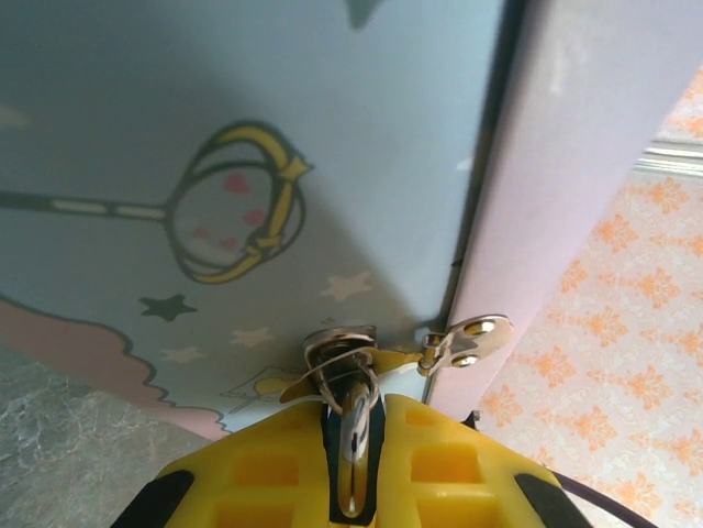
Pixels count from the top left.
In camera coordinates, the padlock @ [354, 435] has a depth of 2.7 in.
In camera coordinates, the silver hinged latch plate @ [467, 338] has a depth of 3.1 in.
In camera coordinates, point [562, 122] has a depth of 1.7 in.
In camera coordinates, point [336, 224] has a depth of 2.0 in.
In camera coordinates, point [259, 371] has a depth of 3.2 in.
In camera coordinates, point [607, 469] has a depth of 22.9 in.
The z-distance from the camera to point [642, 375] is 23.6 in.
